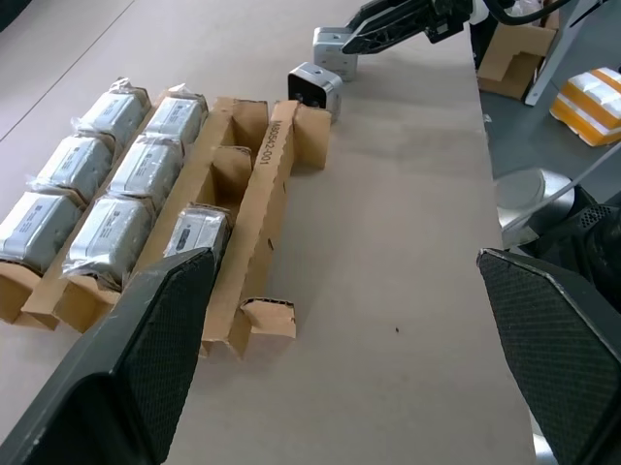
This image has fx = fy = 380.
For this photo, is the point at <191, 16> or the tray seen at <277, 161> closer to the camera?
the tray seen at <277, 161>
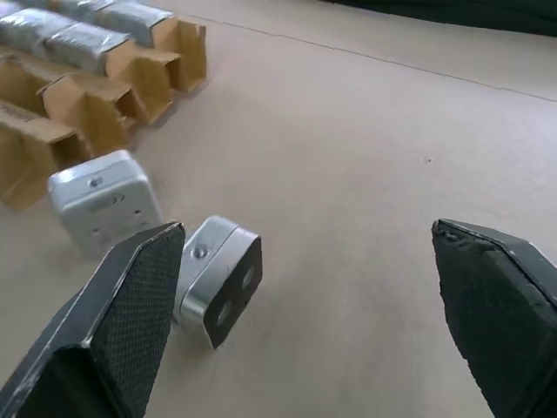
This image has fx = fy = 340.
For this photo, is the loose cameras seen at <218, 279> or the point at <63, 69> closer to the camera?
the loose cameras seen at <218, 279>
